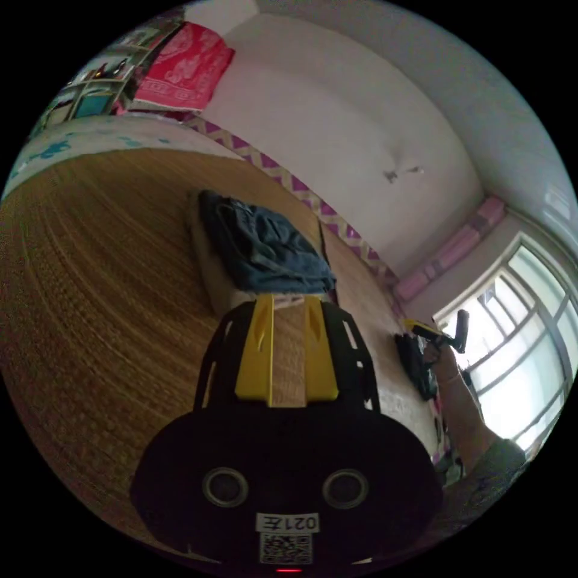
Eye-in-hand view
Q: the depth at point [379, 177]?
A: about 146.1 cm
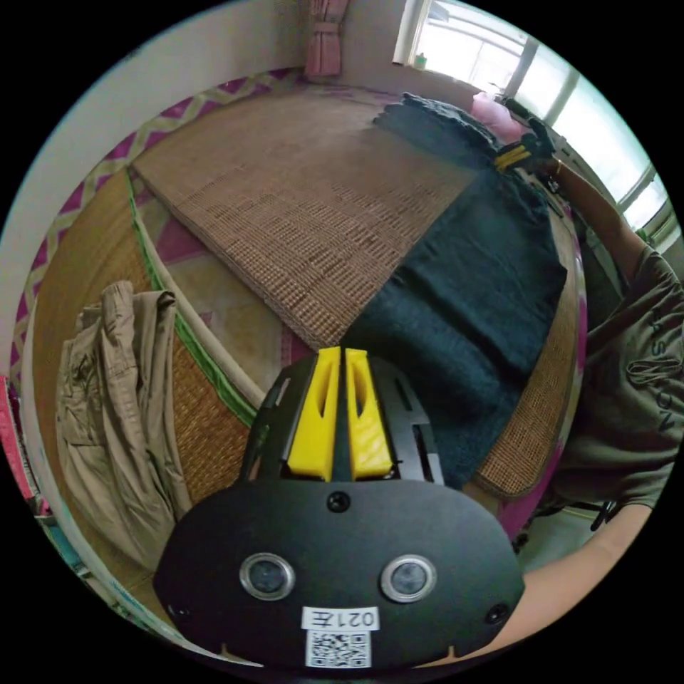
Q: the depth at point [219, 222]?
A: about 27.3 cm
